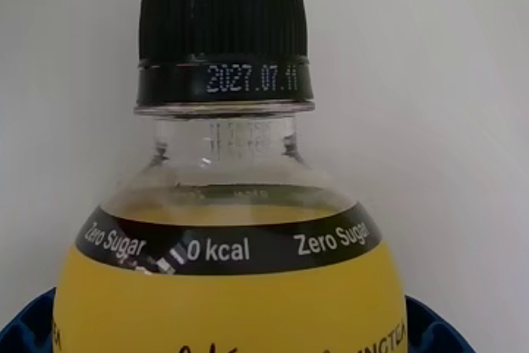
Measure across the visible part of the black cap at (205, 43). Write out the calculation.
Actual size ~ 3.3 cm
Opposite edges: (139, 45), (306, 41)
Size in pixels = sqrt((306 - 139)**2 + (45 - 41)**2) = 167 px
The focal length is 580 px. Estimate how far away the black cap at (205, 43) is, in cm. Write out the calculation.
Depth = focal length * actual size / size in pixels = 580 * 3.3 / 167 = 11.5 cm
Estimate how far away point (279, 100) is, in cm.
10.6
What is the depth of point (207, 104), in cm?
10.4
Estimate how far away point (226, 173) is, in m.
0.106
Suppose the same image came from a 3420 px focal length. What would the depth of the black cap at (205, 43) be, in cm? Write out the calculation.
Depth = focal length * actual size / size in pixels = 3420 * 3.3 / 167 = 67.6 cm
